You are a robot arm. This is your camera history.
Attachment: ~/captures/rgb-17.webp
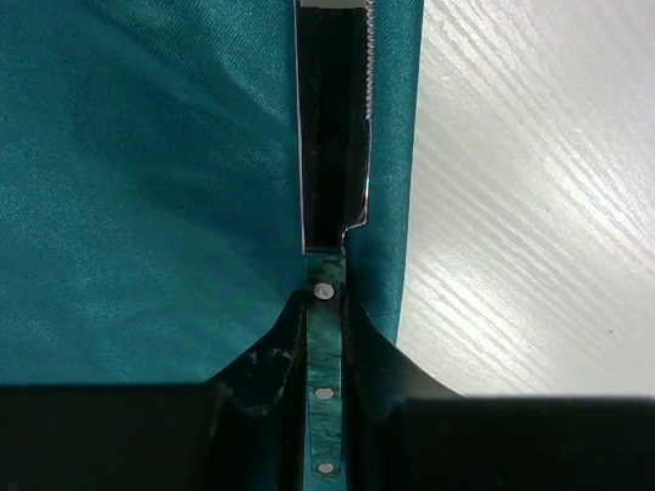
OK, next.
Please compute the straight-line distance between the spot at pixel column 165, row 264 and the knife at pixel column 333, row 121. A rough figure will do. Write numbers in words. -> sixty-two millimetres
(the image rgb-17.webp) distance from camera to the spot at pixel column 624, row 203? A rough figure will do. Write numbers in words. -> one hundred fifty-four millimetres
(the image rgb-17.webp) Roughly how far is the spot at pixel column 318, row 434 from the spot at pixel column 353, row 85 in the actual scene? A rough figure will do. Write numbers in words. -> one hundred eleven millimetres
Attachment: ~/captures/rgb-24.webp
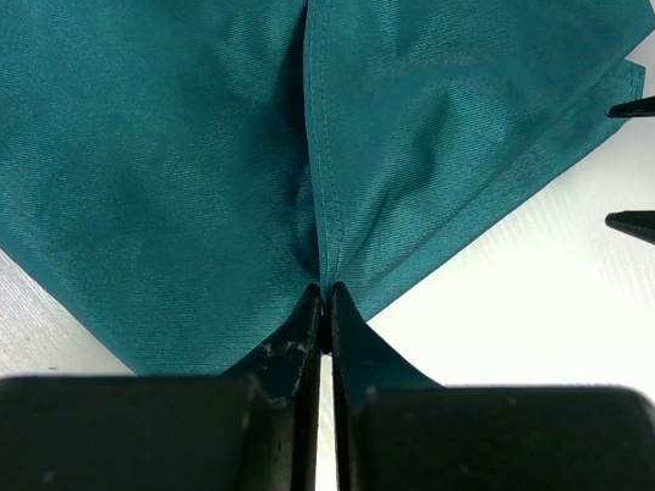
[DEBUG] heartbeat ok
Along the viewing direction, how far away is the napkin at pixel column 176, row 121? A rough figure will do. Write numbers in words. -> one hundred fifty-two millimetres
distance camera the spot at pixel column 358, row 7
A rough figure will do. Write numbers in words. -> one hundred fifty-eight millimetres
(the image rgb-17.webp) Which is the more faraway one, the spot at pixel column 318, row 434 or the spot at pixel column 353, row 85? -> the spot at pixel column 318, row 434
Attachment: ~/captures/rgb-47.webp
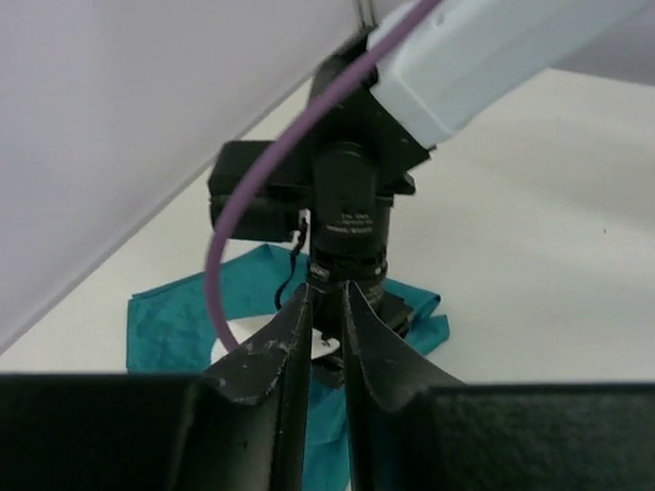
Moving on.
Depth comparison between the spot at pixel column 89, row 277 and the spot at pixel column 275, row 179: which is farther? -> the spot at pixel column 89, row 277
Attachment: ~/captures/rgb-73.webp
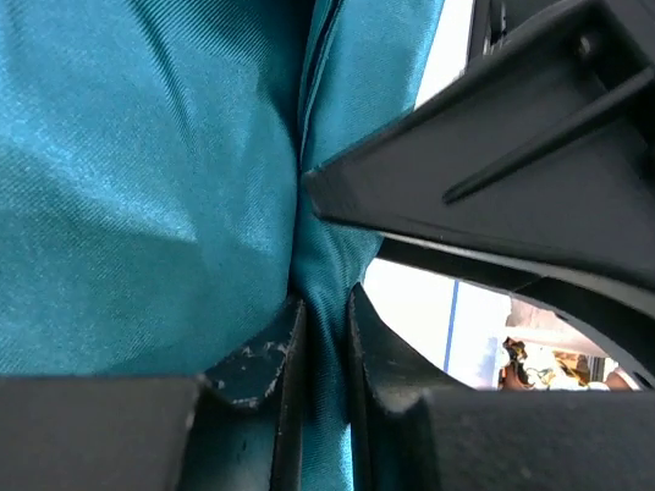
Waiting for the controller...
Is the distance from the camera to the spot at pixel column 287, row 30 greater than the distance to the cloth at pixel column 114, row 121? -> yes
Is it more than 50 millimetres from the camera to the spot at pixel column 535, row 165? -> yes
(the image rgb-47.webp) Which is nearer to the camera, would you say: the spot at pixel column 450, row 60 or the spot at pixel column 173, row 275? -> the spot at pixel column 450, row 60
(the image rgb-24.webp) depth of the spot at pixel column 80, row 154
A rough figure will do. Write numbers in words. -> one hundred forty-five millimetres
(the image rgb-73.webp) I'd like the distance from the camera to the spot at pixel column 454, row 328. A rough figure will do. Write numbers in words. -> three hundred eighty-six millimetres
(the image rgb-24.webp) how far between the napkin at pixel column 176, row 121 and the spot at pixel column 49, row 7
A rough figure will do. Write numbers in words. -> forty-six millimetres
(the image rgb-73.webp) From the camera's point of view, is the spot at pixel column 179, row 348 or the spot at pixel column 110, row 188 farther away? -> the spot at pixel column 179, row 348
